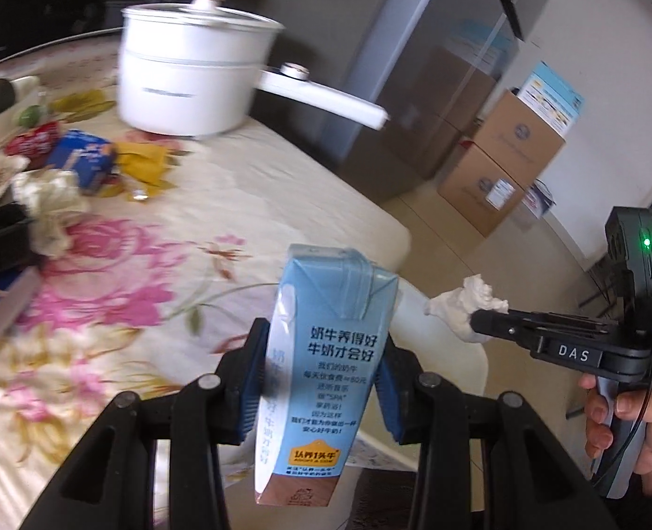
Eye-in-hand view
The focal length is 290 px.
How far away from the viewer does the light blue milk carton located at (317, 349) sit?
That's 88mm.
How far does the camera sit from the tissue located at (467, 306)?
It's 205mm away.
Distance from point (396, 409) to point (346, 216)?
Close to 303mm.
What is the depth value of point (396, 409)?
Roughly 75mm.
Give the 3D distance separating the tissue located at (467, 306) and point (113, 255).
My estimate is 300mm.
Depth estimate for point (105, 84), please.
Estimated at 341mm.
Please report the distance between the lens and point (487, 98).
Depth: 920mm.
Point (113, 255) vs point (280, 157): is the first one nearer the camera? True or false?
True.
